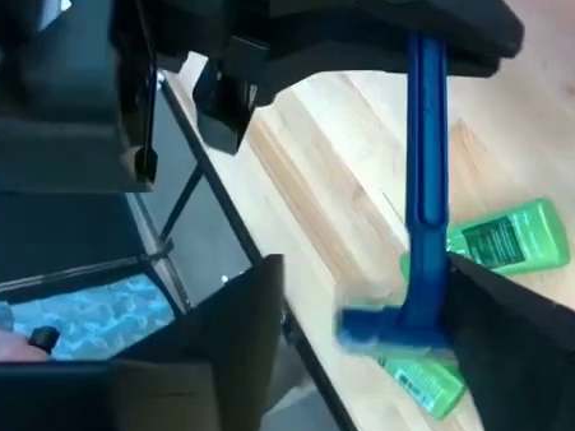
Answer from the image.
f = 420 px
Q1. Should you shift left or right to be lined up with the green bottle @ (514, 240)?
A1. Right.

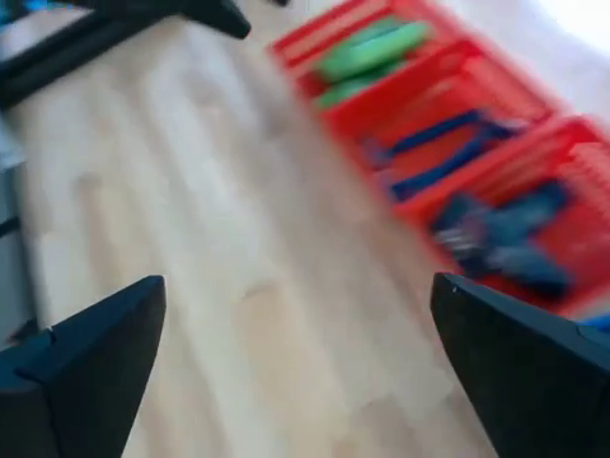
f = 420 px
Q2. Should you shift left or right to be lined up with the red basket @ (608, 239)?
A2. Right.

